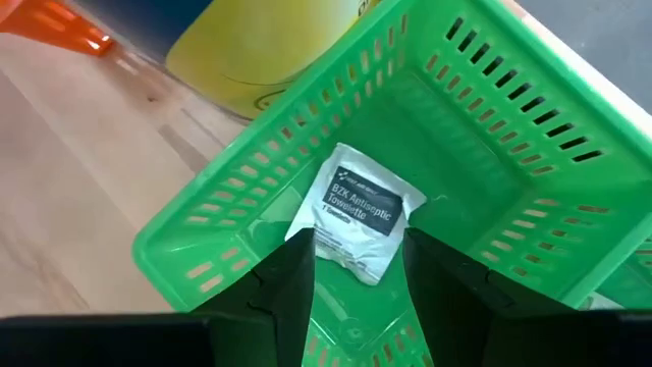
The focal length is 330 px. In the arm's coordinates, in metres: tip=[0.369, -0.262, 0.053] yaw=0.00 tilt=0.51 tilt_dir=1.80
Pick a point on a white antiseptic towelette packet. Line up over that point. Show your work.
White antiseptic towelette packet: pixel (354, 212)
Where the gripper would land: (366, 236)
Offset right in the image: about -0.006 m
Offset up in the image: about 0.012 m
Image right, in the arm's axes = (cos(yaw), sin(yaw)) = (cos(0.00), sin(0.00)) = (1.000, 0.000)
Image up, in the arm's axes = (-sin(yaw), cos(yaw)) = (0.000, 1.000)
Move = offset right * image right + offset up * image up = -0.006 * (1.000, 0.000) + 0.012 * (0.000, 1.000) = (-0.006, 0.012) m
Goal = tip + move = (0.369, -0.262) + (-0.006, 0.012) = (0.363, -0.250) m
Length of the move = sqrt((-0.006)^2 + 0.012^2) = 0.013 m
Lined up before moving (within 0.02 m)? 0.013 < 0.02, so yes
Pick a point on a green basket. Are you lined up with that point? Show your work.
Green basket: pixel (479, 194)
Where the gripper would land: (366, 236)
Offset right in the image: about 0.055 m
Offset up in the image: about 0.021 m
Image right, in the arm's axes = (cos(yaw), sin(yaw)) = (cos(0.00), sin(0.00)) = (1.000, 0.000)
Image up, in the arm's axes = (-sin(yaw), cos(yaw)) = (0.000, 1.000)
Move = offset right * image right + offset up * image up = 0.055 * (1.000, 0.000) + 0.021 * (0.000, 1.000) = (0.055, 0.021) m
Goal = tip + move = (0.369, -0.262) + (0.055, 0.021) = (0.424, -0.241) m
Length of the move = sqrt(0.055^2 + 0.021^2) = 0.059 m
Lined up (within 0.02 m)? 0.059 >= 0.02, so no
